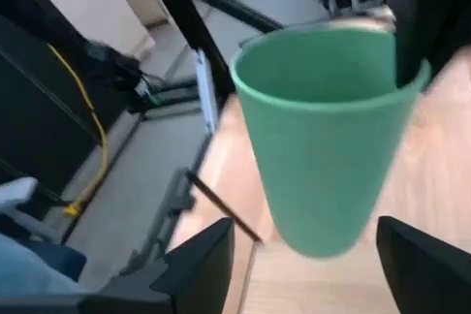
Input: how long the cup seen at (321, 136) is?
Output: 10.6 cm
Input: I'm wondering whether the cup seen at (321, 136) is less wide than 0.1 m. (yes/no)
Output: yes
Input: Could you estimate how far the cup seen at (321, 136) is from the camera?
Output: 11.9 cm
